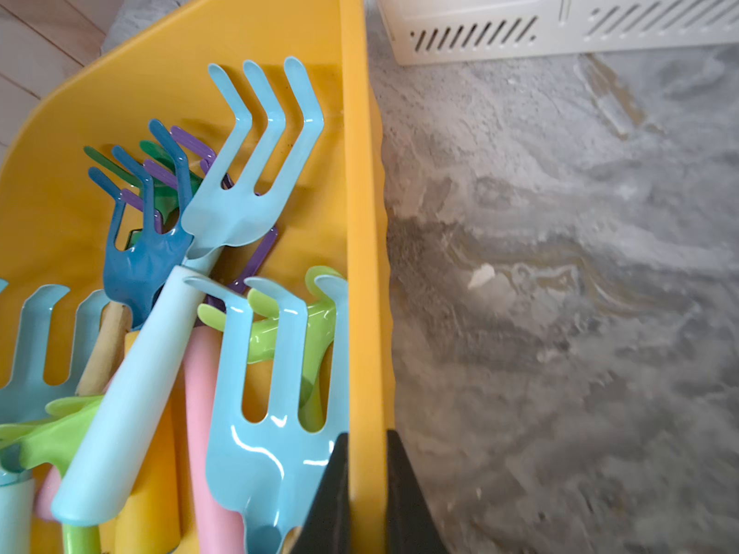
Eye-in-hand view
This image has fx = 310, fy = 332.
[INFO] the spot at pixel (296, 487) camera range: 11.7 cm.
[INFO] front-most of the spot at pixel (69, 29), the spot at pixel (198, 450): The spot at pixel (198, 450).
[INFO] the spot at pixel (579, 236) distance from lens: 12.6 cm.
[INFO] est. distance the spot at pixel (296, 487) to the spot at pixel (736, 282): 16.8 cm.
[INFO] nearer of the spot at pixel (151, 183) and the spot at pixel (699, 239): The spot at pixel (699, 239).
